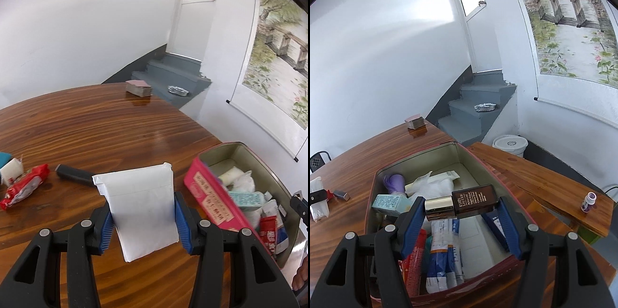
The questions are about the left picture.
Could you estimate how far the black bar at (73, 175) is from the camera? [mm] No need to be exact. 200
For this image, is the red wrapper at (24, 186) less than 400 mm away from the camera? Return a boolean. True
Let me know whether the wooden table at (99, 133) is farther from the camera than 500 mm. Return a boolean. False
